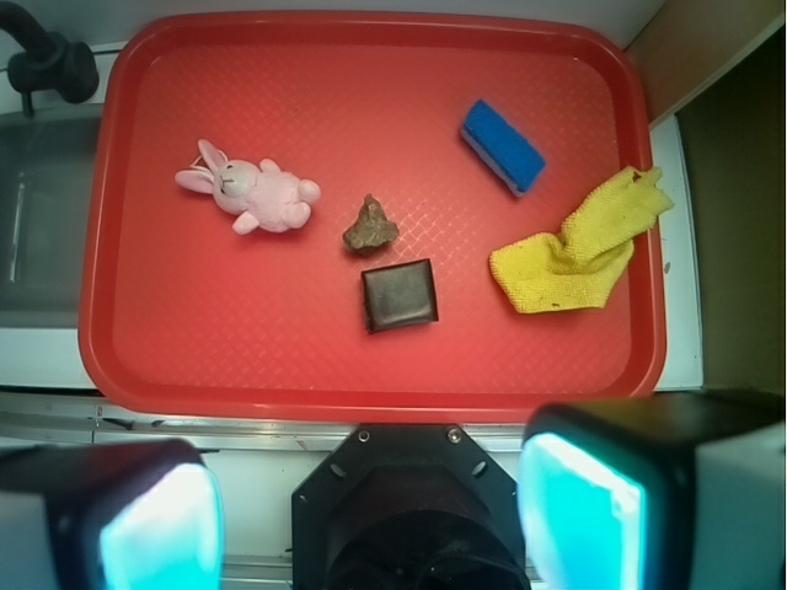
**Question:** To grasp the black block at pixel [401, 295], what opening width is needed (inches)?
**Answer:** approximately 1.8 in

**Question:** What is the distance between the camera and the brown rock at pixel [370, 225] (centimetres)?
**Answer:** approximately 27.4 cm

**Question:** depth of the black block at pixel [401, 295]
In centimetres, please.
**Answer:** approximately 26.4 cm

